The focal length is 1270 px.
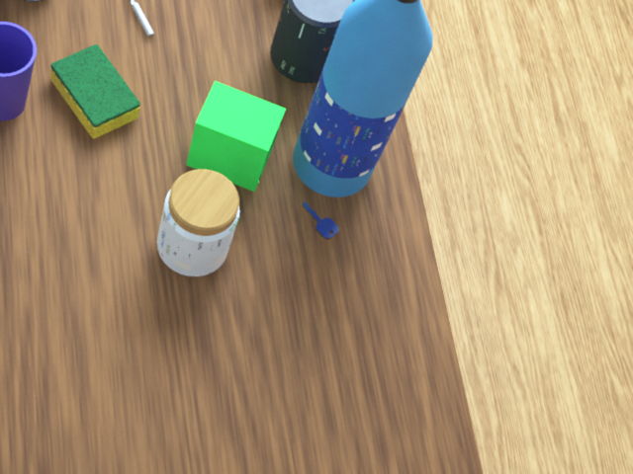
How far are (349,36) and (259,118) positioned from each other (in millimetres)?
167

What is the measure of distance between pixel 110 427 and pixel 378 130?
383 mm

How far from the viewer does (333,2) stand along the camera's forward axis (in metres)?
1.34

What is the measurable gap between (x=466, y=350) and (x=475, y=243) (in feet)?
0.69

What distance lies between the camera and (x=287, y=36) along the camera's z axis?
4.455 ft

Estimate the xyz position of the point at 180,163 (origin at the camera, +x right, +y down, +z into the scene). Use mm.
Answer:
(-143, -77, 1335)

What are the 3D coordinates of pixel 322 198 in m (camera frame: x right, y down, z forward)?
(0.007, -0.040, 1.350)

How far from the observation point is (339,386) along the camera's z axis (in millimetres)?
1254

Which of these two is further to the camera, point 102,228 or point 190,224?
point 102,228

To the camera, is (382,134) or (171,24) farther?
(171,24)

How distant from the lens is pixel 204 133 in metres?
1.28

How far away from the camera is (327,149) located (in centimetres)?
128.3

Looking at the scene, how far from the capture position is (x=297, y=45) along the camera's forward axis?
135.7 cm

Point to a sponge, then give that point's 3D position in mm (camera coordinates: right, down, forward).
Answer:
(95, 91), at (-229, -151, 1321)

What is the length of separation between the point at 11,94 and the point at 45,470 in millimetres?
376

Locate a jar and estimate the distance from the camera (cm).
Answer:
(198, 222), 119.1 cm

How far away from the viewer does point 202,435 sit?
1.20 meters

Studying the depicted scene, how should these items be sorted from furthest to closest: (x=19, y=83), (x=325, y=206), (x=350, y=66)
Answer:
(x=325, y=206), (x=19, y=83), (x=350, y=66)

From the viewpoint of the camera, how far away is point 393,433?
1242mm
